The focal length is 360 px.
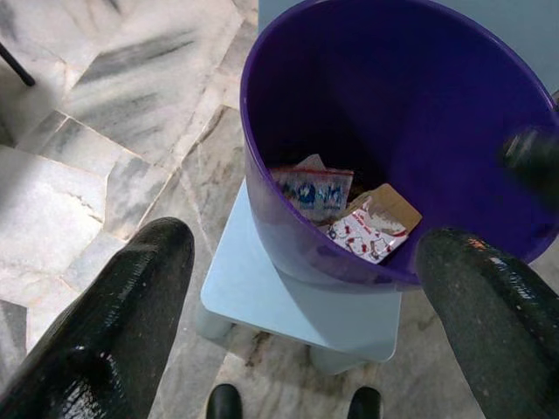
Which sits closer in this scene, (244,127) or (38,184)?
(244,127)

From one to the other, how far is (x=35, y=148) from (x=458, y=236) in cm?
99.2

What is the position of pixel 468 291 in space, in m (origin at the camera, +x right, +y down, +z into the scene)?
(0.041, 0.019, 0.077)

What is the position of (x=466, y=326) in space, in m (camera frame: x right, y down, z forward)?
(0.042, 0.027, 0.080)

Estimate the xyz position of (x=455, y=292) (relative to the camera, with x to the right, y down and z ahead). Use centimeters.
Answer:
(4.1, 2.0, 8.2)

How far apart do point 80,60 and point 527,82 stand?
104.4cm

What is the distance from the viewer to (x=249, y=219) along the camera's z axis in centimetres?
55.4

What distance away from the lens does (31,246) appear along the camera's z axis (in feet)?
2.446

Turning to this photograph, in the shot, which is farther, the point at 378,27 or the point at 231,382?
the point at 231,382

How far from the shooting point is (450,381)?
0.769 meters

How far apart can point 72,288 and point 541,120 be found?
81.5 cm

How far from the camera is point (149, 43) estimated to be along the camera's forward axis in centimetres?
102.3

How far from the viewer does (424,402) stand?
2.436 feet

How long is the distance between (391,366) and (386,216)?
1.472 feet

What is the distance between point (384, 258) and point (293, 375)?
38.9 centimetres

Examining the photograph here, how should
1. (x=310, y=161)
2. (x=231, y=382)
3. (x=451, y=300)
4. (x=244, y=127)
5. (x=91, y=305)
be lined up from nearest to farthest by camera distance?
(x=91, y=305), (x=451, y=300), (x=244, y=127), (x=310, y=161), (x=231, y=382)

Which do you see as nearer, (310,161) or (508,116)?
(508,116)

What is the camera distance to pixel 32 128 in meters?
0.862

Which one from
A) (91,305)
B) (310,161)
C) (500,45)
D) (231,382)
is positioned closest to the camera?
(91,305)

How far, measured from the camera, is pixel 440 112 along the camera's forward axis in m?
0.398

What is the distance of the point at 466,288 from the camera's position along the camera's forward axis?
7.7 cm

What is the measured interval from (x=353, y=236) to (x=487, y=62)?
0.252 m

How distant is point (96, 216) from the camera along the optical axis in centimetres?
79.3
